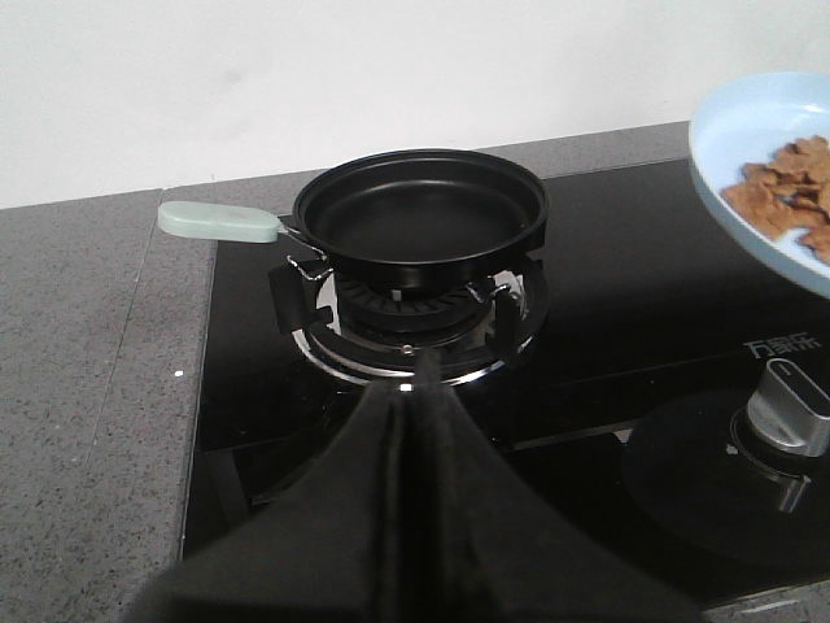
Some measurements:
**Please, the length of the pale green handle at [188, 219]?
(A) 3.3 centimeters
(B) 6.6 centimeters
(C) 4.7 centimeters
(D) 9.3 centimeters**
B

